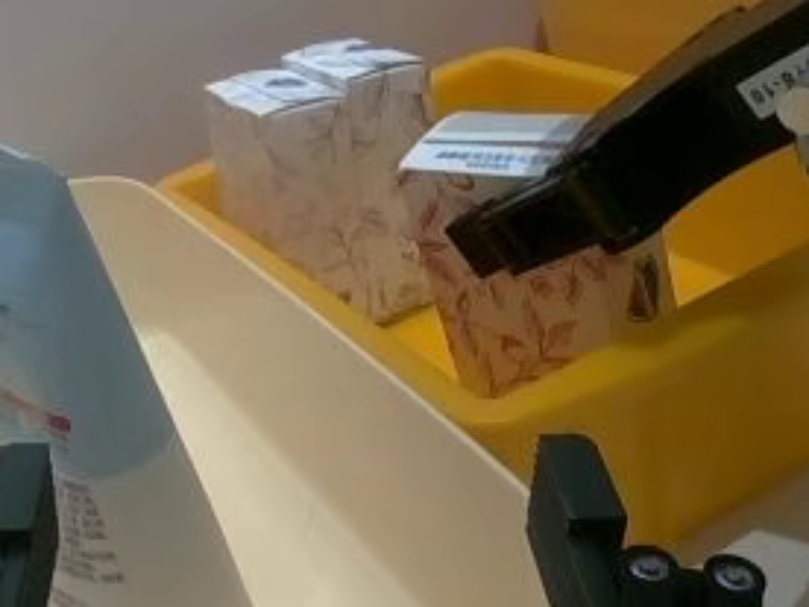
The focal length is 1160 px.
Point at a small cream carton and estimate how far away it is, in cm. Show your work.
Position in the image: (379, 80)
Endpoints: (347, 40), (424, 301)
Size in the image = sqrt((424 - 347)^2 + (301 - 40)^2) = 272 px
Real size: about 10.6 cm
Depth = focal length * real size / size in the image = 1160 * 10.6 / 272 = 45.2 cm
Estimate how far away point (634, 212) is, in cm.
26.0
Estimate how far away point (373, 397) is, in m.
0.292
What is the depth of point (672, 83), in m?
0.251
